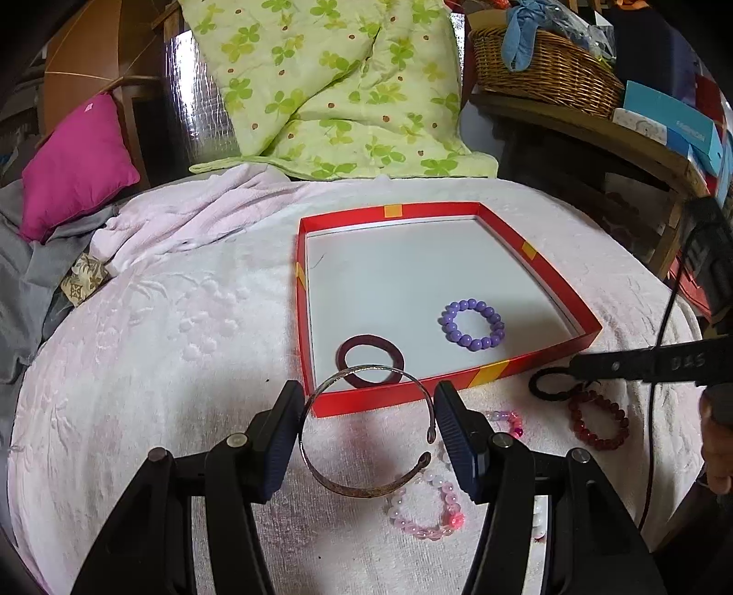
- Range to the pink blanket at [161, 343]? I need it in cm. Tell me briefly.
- The range from the camera to the pink blanket at [161, 343] is 24 cm.
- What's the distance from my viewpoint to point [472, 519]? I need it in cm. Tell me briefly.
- From where the picture was taken, point [472, 519] is about 13 cm away.
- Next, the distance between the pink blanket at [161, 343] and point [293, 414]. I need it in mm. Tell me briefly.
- Straight-line distance, the pink blanket at [161, 343] to point [293, 414]: 232 mm.
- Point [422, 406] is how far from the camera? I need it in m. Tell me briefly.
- The camera is separated from point [422, 406] by 0.19 m.
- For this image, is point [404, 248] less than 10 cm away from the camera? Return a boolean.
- false
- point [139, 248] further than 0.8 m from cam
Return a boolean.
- false
